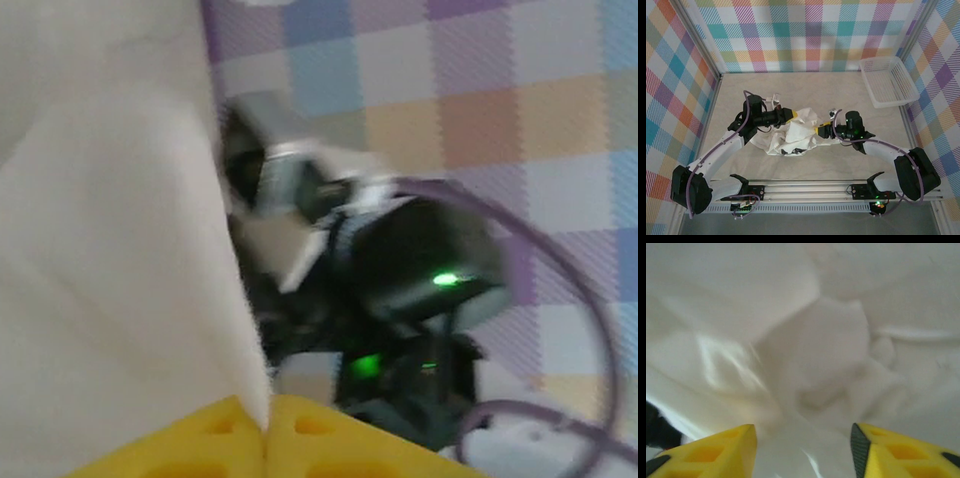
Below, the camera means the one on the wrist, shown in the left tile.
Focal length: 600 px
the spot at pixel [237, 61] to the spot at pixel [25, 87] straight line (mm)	397
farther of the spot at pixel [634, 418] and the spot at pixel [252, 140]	spot at pixel [634, 418]
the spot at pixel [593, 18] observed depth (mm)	652
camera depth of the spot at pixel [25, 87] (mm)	385
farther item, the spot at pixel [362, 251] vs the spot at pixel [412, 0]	spot at pixel [412, 0]
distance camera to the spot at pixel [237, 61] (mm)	749
